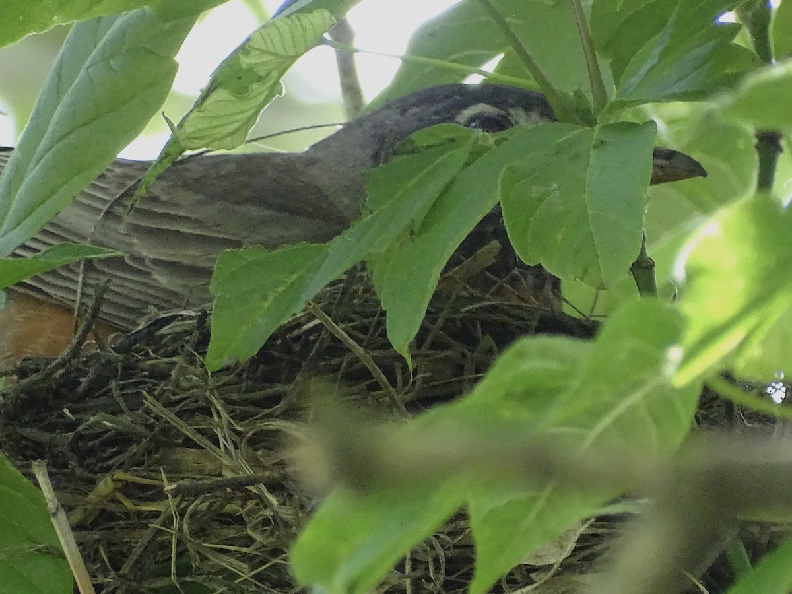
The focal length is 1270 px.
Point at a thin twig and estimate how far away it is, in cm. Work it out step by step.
Location: (357, 354)
Opposite edges: (309, 301), (408, 413)
Size in pixels = √((408 − 309)² + (413 − 301)²) = 149 px
Actual size ≈ 3.3 cm
Depth = focal length × actual size ÷ size in pixels = 1270 × 3.3 ÷ 149 = 28.1 cm
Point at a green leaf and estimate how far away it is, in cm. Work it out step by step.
Location: (316, 265)
Opposite edges: (206, 353), (470, 142)
Size in pixels = √((470 − 206)² + (353 − 142)²) = 338 px
Actual size ≈ 6.4 cm
Depth = focal length × actual size ÷ size in pixels = 1270 × 6.4 ÷ 338 = 24.0 cm
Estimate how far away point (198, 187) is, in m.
0.389
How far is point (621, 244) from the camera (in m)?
0.206
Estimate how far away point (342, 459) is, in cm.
14.4
